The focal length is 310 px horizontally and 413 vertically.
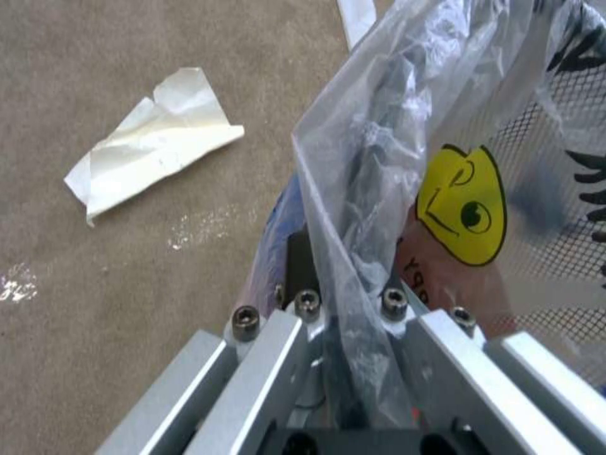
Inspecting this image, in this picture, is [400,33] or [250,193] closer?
[400,33]

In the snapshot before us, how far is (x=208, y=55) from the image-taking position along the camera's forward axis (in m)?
0.617

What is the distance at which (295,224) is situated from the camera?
0.461 feet

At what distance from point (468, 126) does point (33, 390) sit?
0.484 meters

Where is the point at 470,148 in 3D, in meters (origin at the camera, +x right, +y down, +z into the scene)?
(0.095, -0.032, 0.172)

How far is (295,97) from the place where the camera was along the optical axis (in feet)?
2.095

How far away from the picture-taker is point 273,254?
0.478ft

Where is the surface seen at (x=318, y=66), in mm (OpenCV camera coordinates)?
(39, -268, 691)

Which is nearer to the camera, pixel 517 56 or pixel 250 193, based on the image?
pixel 517 56

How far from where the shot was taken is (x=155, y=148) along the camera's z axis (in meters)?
0.472

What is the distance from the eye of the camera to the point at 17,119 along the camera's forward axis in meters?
0.468

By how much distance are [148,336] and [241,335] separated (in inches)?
15.00

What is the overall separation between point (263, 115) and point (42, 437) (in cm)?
47.6

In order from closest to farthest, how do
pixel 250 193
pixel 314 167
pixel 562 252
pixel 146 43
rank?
pixel 314 167
pixel 562 252
pixel 250 193
pixel 146 43

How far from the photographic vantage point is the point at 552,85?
0.457ft

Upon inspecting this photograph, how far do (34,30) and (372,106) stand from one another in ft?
2.233

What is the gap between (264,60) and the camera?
65.1 cm

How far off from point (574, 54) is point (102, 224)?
0.517 meters

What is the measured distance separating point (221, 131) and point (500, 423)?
52.2cm

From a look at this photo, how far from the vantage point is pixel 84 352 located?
1.264 ft

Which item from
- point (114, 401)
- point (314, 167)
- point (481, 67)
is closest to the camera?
point (314, 167)

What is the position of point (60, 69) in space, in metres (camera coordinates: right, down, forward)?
(-0.406, -0.197, 0.517)

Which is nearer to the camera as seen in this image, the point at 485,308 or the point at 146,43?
the point at 485,308
